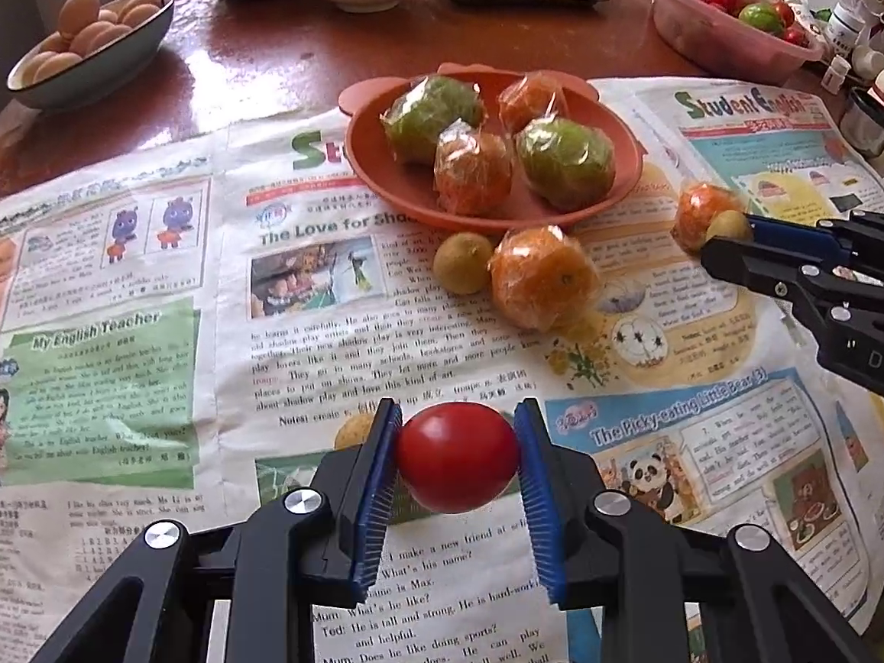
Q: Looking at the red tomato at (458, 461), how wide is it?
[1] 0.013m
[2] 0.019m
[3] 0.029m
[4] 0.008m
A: [3]
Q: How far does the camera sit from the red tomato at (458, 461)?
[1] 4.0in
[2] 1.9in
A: [1]
